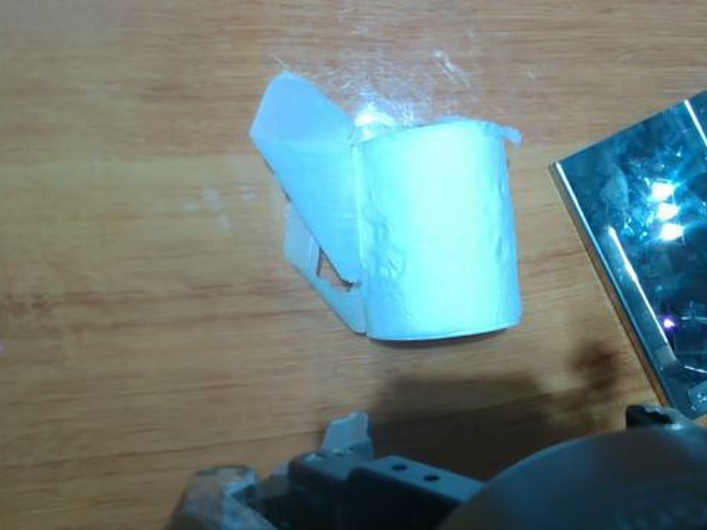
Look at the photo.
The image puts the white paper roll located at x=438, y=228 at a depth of 34.0 cm.
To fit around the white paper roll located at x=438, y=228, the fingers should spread 8.2 cm.
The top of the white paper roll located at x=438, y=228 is 9.0 cm above the work surface.
